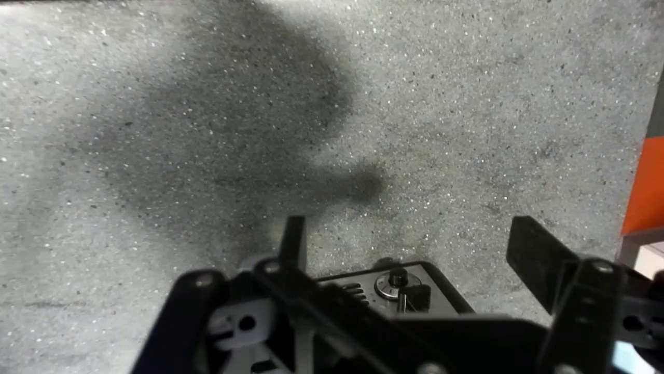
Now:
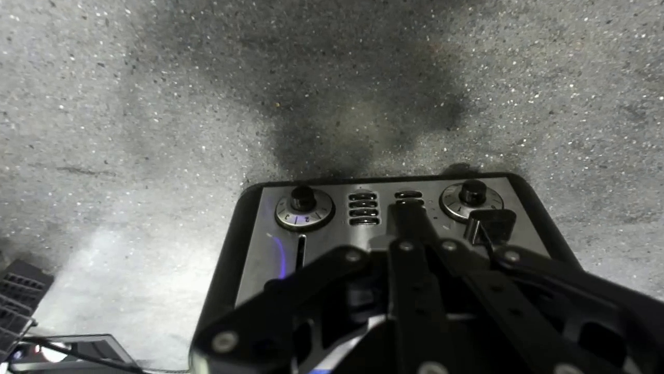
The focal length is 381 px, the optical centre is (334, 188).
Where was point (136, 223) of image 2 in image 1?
[96, 352]
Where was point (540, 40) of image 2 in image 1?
[422, 167]
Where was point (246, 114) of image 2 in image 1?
[215, 235]
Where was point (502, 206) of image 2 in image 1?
[420, 283]
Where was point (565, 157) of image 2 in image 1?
[457, 244]
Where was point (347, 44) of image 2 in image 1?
[294, 178]
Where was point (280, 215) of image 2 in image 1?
hidden
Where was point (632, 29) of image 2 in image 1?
[475, 157]
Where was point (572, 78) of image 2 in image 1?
[448, 189]
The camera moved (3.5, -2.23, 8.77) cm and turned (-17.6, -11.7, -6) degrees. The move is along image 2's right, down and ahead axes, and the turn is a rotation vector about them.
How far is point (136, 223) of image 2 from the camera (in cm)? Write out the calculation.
Match in image 1: (96, 352)
Lens distortion: small
Corrected for the turn = (96, 352) rotated by (17.6, 11.7, 6) degrees = (197, 200)
Parallax in x = 197 − 136 = 61 px
Pixels from centre = 197 − 334 = -137 px
Depth = (focal length × move right − pixels from centre × move ahead) ÷ parallax = (381 × 3.5 − (-137) × 8.77) ÷ 61 = (1333.5 − (-1201.49)) ÷ 61 = 2534.99 ÷ 61 = 41.6 cm
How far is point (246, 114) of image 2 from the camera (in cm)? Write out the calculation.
Match in image 1: (215, 235)
Lens distortion: small
Corrected for the turn = (215, 235) rotated by (17.6, 11.7, 6) degrees = (298, 109)
Parallax in x = 298 − 246 = 52 px
Pixels from centre = 298 − 334 = -36 px
Depth = (focal length × move right − pixels from centre × move ahead) ÷ parallax = (381 × 3.5 − (-36) × 8.77) ÷ 52 = (1333.5 − (-315.72)) ÷ 52 = 1649.22 ÷ 52 = 31.7 cm
